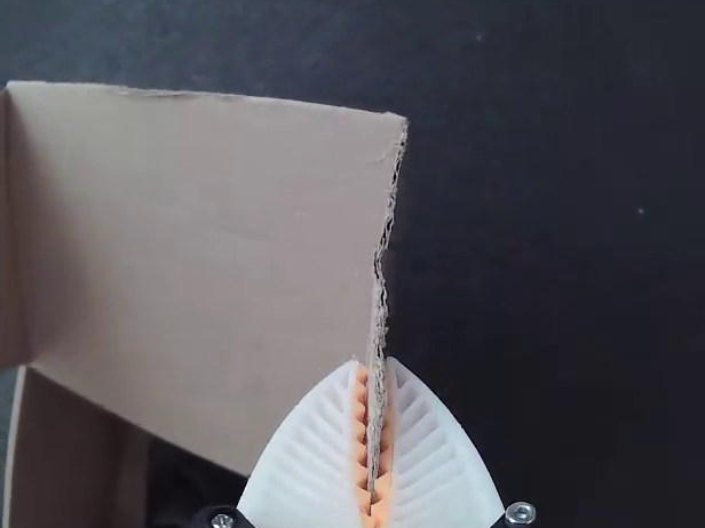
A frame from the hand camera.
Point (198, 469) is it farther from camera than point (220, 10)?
No.

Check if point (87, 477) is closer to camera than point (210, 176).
No.

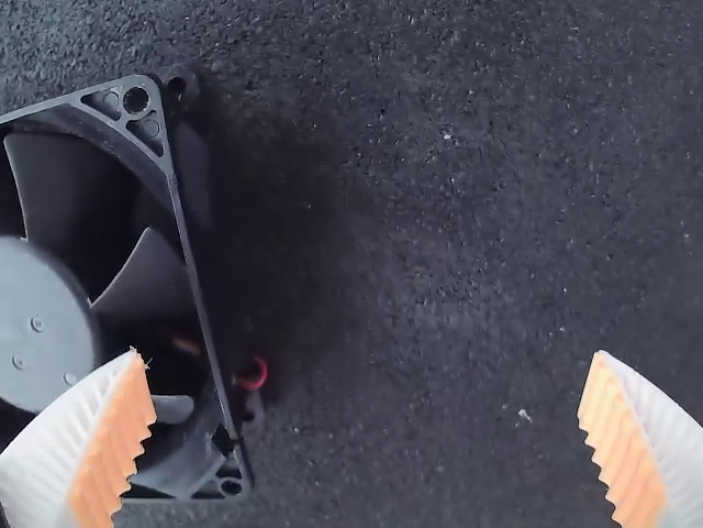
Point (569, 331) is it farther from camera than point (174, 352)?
Yes.

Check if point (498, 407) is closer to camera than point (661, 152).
No.

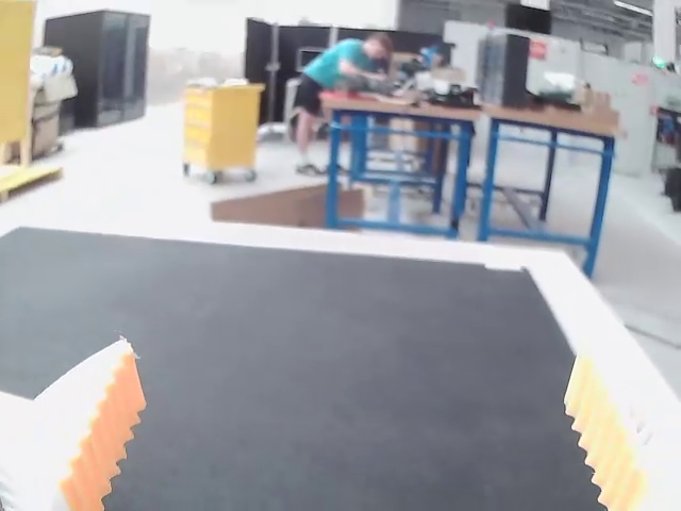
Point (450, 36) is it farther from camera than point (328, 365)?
Yes.

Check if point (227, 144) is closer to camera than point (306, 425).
No.

